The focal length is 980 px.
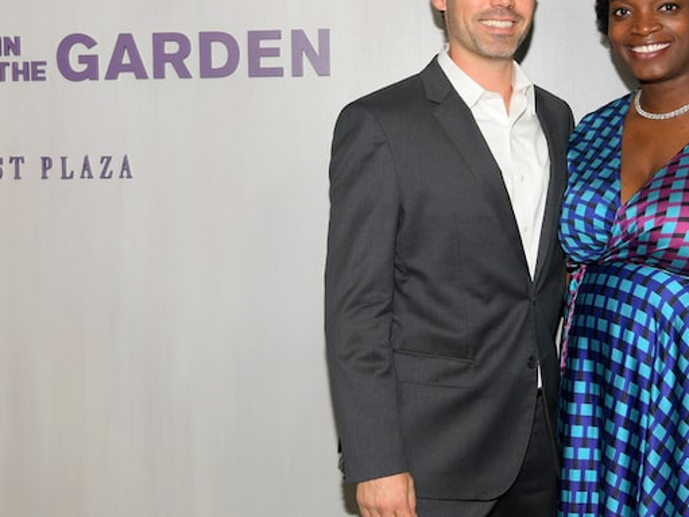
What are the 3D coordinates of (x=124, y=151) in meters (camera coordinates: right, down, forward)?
(-0.58, -0.28, 2.61)

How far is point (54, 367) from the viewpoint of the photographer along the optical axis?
2701 mm

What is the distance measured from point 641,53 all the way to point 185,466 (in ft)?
5.26

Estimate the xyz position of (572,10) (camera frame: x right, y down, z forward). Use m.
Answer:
(0.58, -0.64, 2.49)

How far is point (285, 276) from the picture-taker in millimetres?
2615

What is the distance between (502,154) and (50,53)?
1357 mm

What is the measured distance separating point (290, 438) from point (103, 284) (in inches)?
25.7

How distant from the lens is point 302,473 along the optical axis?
2.66 metres

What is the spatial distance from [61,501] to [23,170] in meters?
0.91

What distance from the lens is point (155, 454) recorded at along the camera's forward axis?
269 centimetres

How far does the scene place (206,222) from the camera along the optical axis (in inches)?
103

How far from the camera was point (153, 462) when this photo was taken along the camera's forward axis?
8.83 ft

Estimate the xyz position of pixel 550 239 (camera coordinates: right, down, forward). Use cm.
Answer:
(40, -4, 188)

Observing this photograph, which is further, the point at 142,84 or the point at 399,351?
the point at 142,84

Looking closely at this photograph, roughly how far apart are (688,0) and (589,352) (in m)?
0.71

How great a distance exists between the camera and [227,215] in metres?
2.61

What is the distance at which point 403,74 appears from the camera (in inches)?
100

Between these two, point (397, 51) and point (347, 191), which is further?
point (397, 51)

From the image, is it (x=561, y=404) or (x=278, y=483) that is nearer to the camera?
(x=561, y=404)

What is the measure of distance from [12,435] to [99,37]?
111 cm

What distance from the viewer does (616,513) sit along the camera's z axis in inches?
72.1
